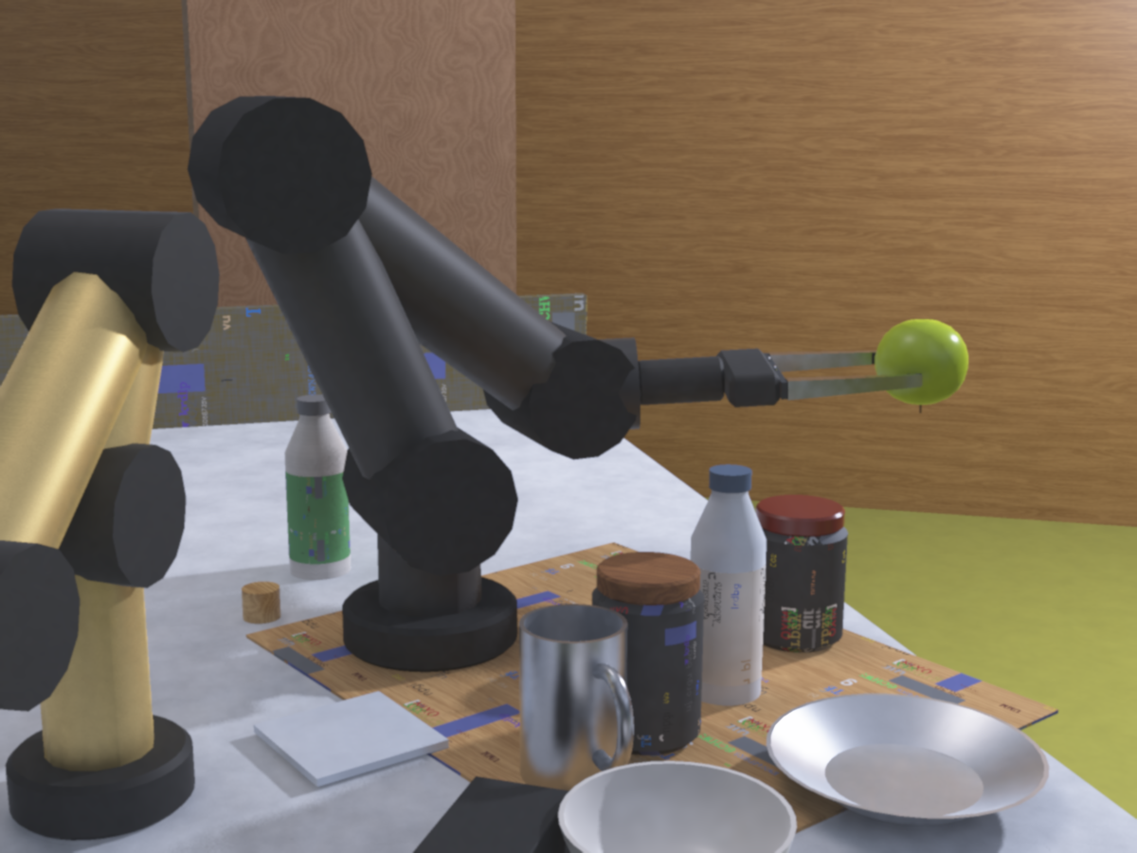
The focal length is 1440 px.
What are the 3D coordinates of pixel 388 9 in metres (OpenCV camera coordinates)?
(-0.272, -0.630, 2.185)

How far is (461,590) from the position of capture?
1.122 metres

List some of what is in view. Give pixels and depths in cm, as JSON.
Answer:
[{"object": "cylinder", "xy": [261, 602], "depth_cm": 119.8}, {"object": "plate", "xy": [907, 757], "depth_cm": 95.4}]

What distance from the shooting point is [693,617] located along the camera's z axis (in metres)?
0.949

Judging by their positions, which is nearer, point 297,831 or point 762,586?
point 297,831

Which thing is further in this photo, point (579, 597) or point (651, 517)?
point (651, 517)

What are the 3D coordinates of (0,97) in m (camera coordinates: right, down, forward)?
(-1.607, -0.931, 4.084)

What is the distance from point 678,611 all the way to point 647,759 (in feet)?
0.341

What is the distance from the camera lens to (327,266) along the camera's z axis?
1.022m

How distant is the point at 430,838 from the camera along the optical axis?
781 millimetres

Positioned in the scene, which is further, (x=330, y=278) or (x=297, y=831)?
(x=330, y=278)

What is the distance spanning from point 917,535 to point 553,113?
55.67 inches

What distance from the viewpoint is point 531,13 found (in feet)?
12.096

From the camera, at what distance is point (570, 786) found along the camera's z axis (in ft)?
2.975

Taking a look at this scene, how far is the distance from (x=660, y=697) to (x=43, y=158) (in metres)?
3.632

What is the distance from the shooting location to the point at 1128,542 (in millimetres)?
3505

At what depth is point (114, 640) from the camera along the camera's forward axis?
859 millimetres

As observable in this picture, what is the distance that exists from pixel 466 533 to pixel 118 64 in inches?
129.66
